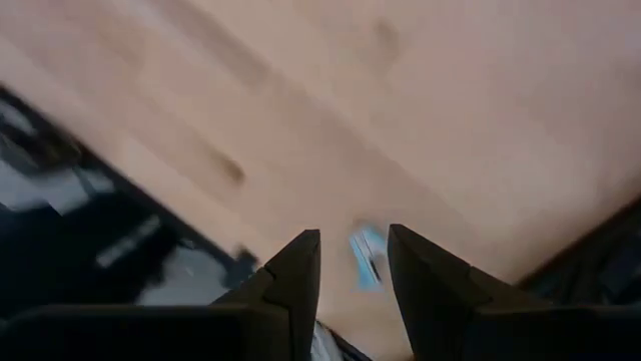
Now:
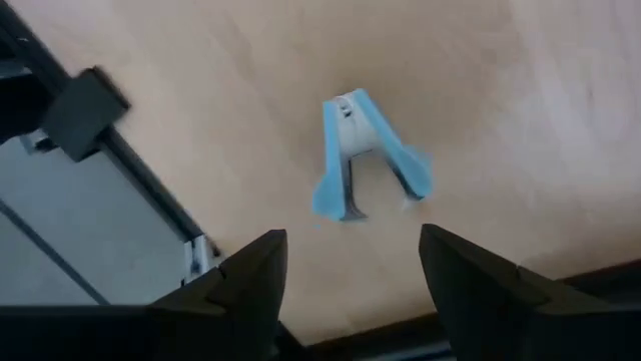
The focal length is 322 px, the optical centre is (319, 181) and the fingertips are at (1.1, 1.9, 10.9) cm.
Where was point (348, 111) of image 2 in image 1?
[361, 240]
